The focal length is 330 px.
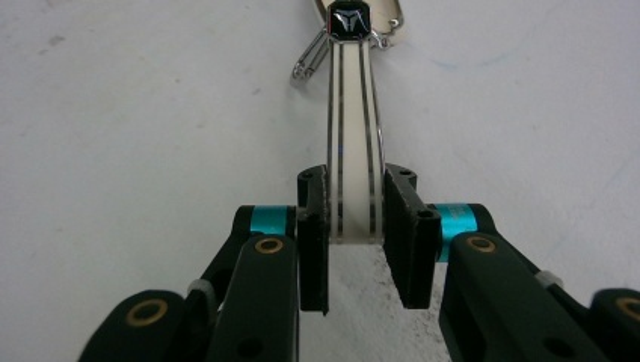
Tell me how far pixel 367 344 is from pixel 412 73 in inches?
5.09

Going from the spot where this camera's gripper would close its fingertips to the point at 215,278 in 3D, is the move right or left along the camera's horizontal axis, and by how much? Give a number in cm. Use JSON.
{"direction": "left", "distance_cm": 3.1}

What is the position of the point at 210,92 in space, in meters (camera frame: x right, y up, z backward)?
(-0.057, 0.046, -0.171)

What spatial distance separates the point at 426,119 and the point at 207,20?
13.5 centimetres

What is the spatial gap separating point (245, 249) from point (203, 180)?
97mm

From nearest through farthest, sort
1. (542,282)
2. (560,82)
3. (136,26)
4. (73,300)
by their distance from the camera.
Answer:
(542,282)
(73,300)
(560,82)
(136,26)

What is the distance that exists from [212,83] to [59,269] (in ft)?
0.367

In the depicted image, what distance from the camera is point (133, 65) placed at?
18.0cm

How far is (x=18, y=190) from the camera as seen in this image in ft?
0.522

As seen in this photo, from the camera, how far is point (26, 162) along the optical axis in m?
0.164

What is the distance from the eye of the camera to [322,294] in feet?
0.256

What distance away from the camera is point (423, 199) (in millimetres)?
146

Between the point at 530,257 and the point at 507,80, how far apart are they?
0.285ft

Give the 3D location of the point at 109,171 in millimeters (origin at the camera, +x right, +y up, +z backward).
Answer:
(-103, 5, -160)

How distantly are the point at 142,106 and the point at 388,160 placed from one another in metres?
0.129

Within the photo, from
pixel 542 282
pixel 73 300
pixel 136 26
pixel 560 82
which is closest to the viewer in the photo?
pixel 542 282

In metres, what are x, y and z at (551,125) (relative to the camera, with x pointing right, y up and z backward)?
(0.110, 0.026, -0.154)

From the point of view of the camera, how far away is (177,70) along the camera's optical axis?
6.97 inches

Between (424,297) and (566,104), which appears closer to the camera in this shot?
(424,297)

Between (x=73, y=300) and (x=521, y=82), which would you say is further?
(x=521, y=82)

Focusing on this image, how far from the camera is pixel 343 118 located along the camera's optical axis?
3.71 inches

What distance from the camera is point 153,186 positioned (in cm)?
15.6

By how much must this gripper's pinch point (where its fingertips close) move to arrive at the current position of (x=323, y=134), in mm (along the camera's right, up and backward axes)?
(-7, 29, -47)

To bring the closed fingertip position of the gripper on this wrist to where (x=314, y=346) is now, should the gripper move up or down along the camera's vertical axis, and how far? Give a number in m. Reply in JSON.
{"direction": "down", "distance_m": 0.059}

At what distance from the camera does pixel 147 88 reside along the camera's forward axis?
17.4 cm

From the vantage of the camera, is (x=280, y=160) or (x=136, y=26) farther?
(x=136, y=26)

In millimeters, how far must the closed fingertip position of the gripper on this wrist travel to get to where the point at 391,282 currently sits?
48
